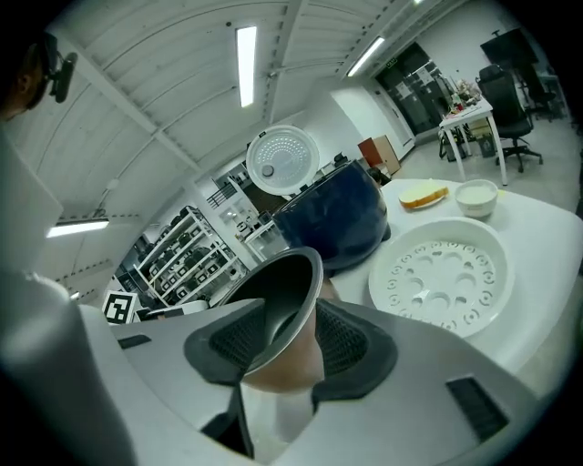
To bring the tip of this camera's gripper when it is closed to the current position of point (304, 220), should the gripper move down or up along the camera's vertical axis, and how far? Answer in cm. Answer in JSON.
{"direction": "up", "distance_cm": 7.2}

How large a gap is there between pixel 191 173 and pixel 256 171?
10.419 ft

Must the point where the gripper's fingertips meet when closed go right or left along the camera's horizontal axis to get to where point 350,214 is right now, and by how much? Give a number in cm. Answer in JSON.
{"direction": "right", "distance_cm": 12.5}

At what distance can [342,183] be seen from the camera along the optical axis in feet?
0.789

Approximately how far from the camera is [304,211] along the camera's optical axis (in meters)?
0.264

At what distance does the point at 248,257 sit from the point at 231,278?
625 mm

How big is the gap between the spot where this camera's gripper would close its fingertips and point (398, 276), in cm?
22.6

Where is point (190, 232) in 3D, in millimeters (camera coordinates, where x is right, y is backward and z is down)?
(-2036, -2504, 45)

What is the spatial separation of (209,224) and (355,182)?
10.596 feet

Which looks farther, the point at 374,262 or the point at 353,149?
the point at 353,149

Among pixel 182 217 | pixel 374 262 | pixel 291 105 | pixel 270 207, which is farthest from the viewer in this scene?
pixel 270 207

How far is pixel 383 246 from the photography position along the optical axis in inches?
11.63

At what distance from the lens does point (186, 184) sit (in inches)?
102.95

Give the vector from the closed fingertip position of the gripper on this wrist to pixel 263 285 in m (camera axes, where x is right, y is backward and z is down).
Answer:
(-0.036, -0.117, 0.041)

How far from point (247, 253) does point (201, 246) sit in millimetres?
1037

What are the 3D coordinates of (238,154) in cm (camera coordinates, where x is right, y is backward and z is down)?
(-238.8, -577.5, -358.3)

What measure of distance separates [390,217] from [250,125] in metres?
3.656

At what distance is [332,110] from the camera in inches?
99.19

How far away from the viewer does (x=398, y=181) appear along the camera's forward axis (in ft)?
1.726

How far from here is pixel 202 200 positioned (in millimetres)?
2771

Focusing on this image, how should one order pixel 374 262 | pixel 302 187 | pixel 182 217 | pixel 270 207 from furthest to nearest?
pixel 270 207 > pixel 182 217 > pixel 302 187 > pixel 374 262

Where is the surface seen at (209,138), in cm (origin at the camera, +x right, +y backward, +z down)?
(-163.1, -226.8, -187.2)

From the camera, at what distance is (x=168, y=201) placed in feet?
8.519

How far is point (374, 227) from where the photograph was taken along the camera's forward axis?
0.264m

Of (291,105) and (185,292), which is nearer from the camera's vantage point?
(185,292)

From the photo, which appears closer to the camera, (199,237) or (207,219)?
(199,237)

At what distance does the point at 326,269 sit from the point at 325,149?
4268mm
